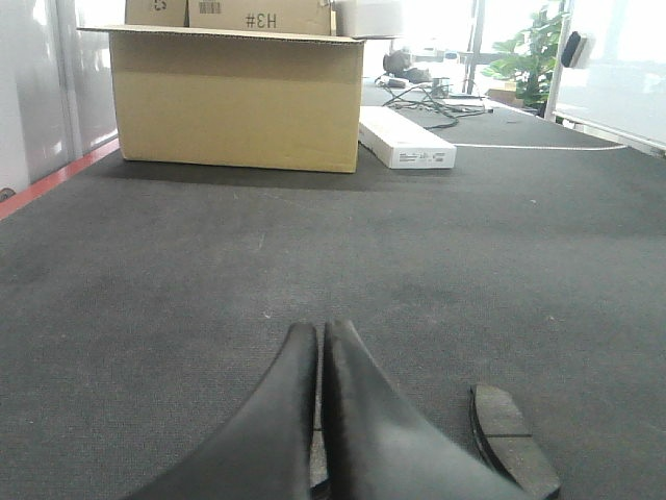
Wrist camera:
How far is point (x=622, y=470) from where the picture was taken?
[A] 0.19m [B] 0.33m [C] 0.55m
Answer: [B] 0.33m
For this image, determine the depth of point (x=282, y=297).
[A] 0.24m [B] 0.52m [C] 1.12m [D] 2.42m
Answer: [B] 0.52m
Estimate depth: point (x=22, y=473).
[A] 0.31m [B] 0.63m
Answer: [A] 0.31m
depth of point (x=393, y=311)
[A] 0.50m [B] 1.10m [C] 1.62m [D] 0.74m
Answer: [A] 0.50m
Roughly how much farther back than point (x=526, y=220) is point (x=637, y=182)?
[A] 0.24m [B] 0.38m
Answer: [A] 0.24m
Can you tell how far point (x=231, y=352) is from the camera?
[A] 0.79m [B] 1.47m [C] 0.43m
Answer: [C] 0.43m
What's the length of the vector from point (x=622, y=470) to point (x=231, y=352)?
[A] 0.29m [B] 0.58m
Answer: [A] 0.29m
